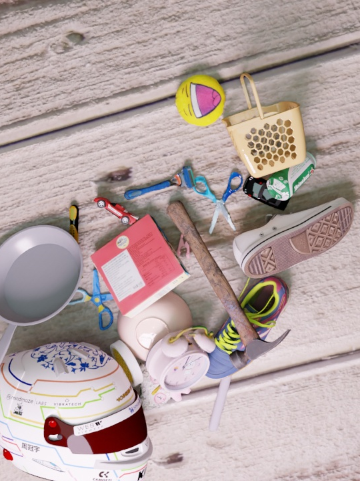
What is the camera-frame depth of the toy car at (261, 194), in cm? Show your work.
Edge pixels: (244, 181), (288, 203)
Physical size across the view ≈ 9.3 cm
Size in the image = √((288 - 244)² + (203 - 181)²) = 49 px
Focal length ≈ 610 px
Depth = focal length × physical size / size in the image = 610 × 9.3 / 49 = 115.8 cm
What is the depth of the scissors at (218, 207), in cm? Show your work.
Edge pixels: (233, 171), (233, 231)
Physical size across the view ≈ 11.4 cm
Size in the image = 231 - 171 = 60 px
Depth = focal length × physical size / size in the image = 610 × 11.4 / 60 = 115.9 cm
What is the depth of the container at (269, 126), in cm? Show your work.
Edge pixels: (249, 74), (250, 175)
Physical size across the view ≈ 17.7 cm
Size in the image = √((250 - 249)² + (175 - 74)²) = 101 px
Depth = focal length × physical size / size in the image = 610 × 17.7 / 101 = 106.9 cm
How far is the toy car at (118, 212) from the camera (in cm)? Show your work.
Edge pixels: (96, 197), (134, 223)
Physical size across the view ≈ 8.8 cm
Size in the image = √((134 - 96)² + (223 - 197)²) = 46 px
Depth = focal length × physical size / size in the image = 610 × 8.8 / 46 = 116.7 cm
